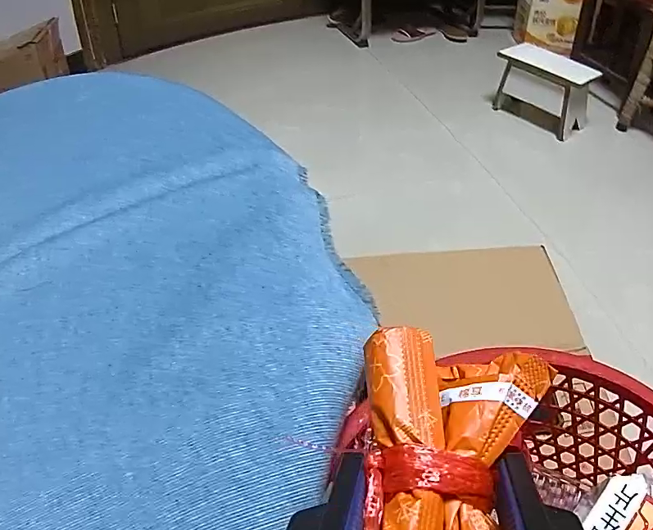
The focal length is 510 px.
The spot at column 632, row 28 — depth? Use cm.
145.9 cm

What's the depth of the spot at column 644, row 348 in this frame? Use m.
0.916 m

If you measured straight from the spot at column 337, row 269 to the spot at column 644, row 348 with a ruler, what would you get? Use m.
0.940 m

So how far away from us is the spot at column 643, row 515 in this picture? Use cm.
18.7 cm

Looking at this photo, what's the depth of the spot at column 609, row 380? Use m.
0.251 m

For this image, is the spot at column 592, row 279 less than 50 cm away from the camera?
nope

